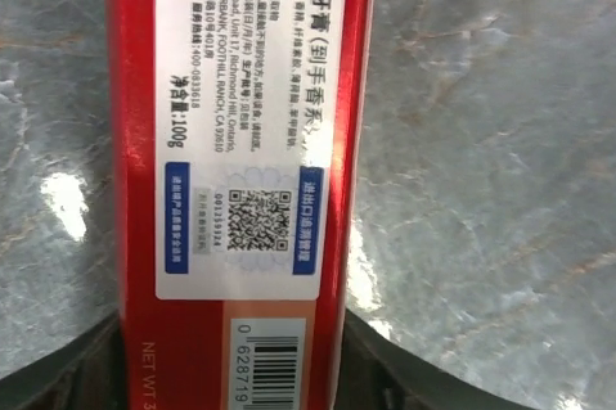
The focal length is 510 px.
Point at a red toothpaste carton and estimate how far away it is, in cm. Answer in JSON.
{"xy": [241, 39], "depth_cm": 9.7}
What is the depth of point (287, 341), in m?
0.115
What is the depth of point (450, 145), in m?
0.148
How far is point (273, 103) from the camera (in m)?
0.100
